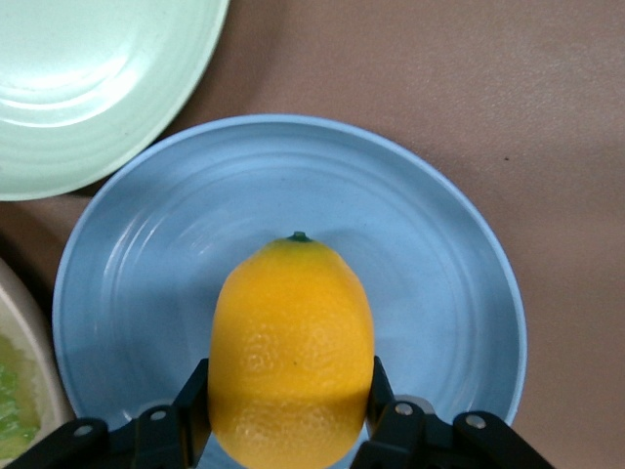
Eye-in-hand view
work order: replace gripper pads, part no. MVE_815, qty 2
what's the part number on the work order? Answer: MVE_815
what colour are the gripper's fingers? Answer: black
Distance from the empty mint-green plate at [87, 79] to the blue plate at [293, 165]? Answer in a sentence. Answer: The segment joining the blue plate at [293, 165] and the empty mint-green plate at [87, 79] has a length of 0.094 m.
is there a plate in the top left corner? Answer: yes, there is
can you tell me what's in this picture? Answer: a black gripper is around a yellow lemon over a blue plate, with a pale green plate and part of a light bowl nearby on a brown surface.
